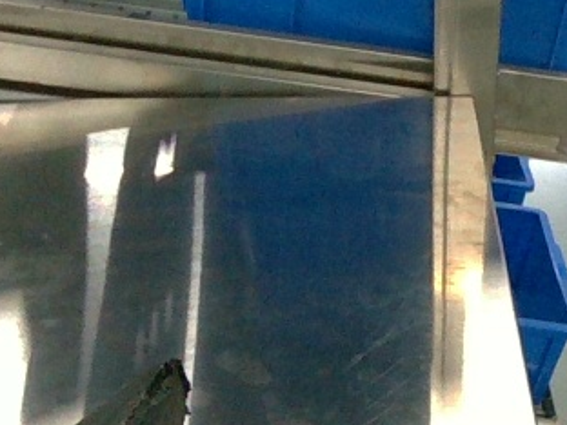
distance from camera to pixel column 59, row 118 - 0.749 metres
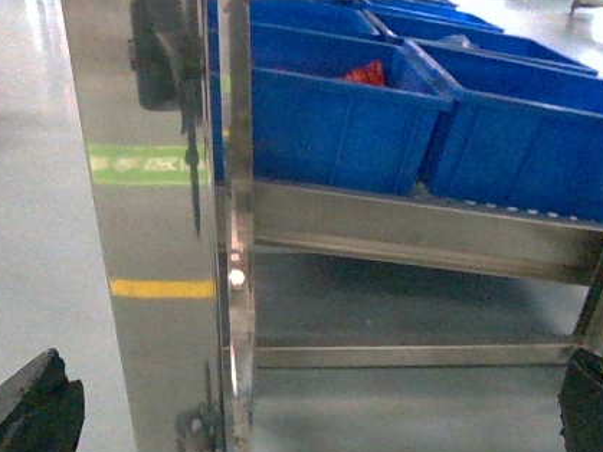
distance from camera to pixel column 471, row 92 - 0.832 metres
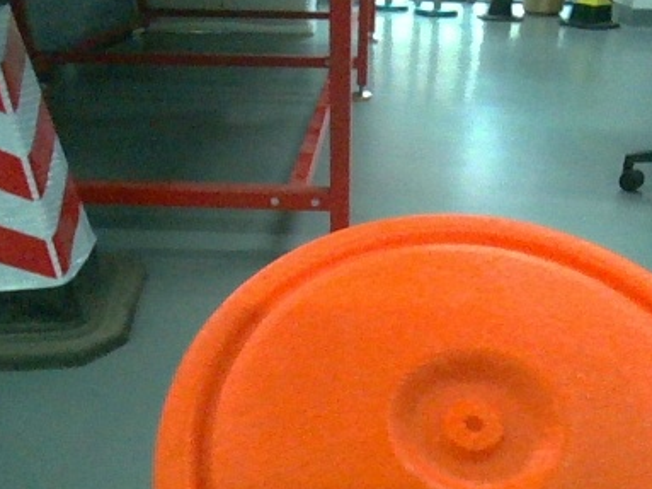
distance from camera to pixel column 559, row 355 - 0.062 metres
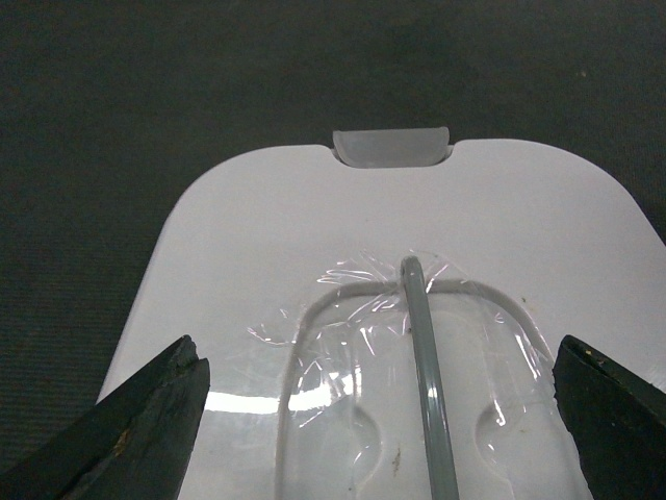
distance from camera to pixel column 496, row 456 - 0.129 metres
